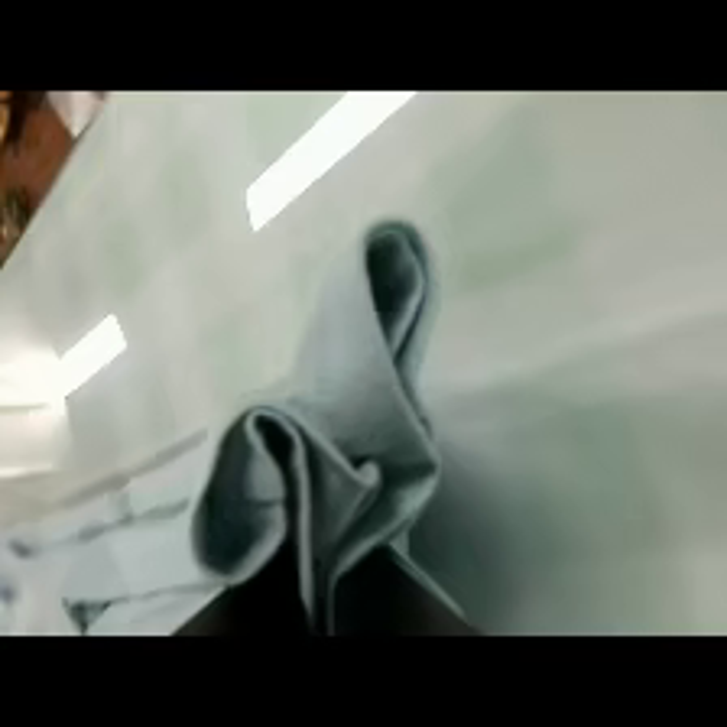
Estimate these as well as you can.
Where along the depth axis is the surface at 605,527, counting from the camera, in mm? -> approx. 190 mm
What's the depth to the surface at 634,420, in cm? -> approx. 17.9 cm
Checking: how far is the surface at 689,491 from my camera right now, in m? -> approx. 0.172 m
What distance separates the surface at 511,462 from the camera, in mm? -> approx. 211 mm
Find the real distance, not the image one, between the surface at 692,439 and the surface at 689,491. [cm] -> approx. 1.2 cm
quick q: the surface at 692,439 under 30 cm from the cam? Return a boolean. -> true
